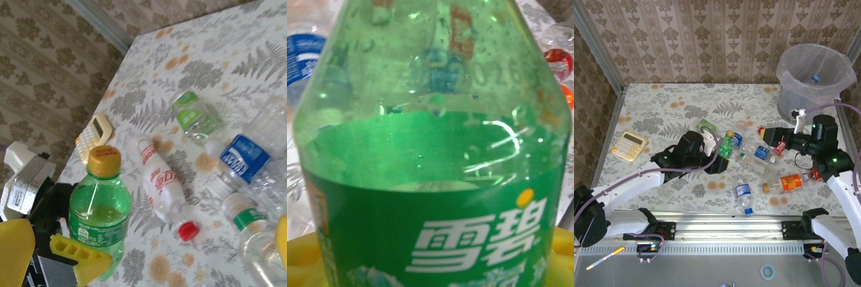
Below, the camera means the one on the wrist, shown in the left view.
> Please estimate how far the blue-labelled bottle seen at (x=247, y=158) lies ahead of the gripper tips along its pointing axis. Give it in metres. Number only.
0.210
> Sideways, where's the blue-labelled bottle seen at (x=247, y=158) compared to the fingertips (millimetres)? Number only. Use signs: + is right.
127
